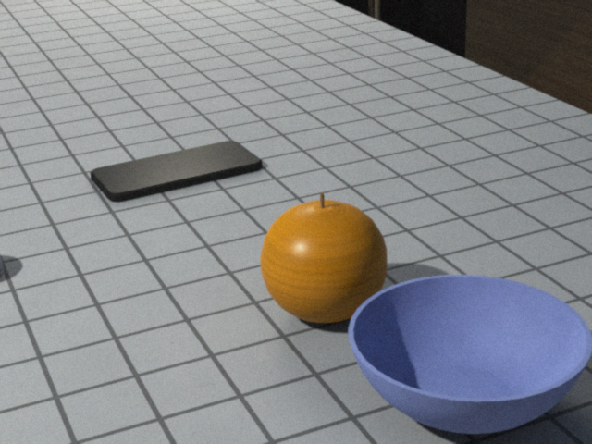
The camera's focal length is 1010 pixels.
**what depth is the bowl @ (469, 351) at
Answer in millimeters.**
618

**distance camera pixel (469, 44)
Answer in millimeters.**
4076

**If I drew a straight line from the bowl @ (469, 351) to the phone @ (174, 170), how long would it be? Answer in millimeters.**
376

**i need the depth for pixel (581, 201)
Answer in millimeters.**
828

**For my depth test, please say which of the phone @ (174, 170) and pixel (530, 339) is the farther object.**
phone @ (174, 170)

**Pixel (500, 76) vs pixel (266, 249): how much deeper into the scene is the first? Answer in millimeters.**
491

